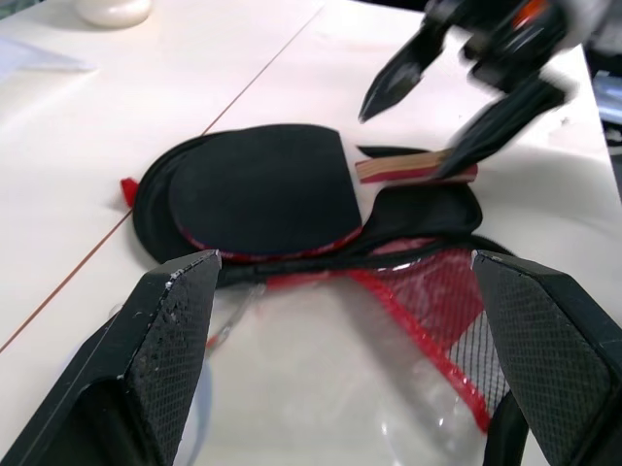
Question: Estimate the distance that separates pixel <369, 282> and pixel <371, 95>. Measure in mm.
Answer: 148 mm

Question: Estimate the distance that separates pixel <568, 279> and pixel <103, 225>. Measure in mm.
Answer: 296 mm

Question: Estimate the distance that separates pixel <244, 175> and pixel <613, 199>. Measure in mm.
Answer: 330 mm

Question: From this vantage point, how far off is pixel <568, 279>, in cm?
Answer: Roughly 7.3 cm.

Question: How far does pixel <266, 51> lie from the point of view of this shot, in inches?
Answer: 19.2 in.

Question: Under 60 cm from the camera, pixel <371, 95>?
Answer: Yes.

